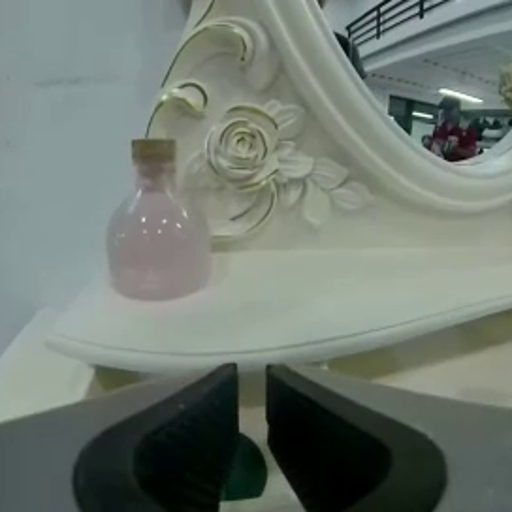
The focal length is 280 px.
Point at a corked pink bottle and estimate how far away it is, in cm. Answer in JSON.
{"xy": [159, 243], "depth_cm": 17.9}
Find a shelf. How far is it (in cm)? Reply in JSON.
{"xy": [396, 302], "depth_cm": 19.0}
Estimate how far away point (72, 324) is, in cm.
14.9
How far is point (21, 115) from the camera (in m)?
0.24
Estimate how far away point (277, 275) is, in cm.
22.7
